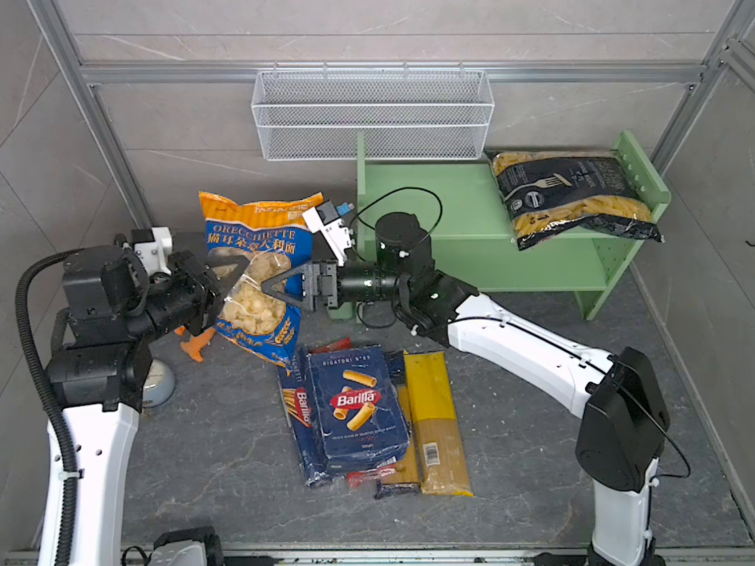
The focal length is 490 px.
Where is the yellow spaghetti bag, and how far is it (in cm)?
(442, 471), 83.3 cm
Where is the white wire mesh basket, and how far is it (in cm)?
(305, 102), 93.5 cm
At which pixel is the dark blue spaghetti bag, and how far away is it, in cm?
(406, 480), 82.3 cm
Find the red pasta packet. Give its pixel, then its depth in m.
(355, 479), 0.834 m
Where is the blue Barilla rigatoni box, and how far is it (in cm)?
(361, 413), 83.6 cm
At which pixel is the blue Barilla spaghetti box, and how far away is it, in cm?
(328, 374), 87.6 cm
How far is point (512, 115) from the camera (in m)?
1.02
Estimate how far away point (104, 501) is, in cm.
40.9
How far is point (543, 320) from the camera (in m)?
1.07
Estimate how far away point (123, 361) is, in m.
0.46
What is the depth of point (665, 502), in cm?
83.2
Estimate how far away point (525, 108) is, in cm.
100.7
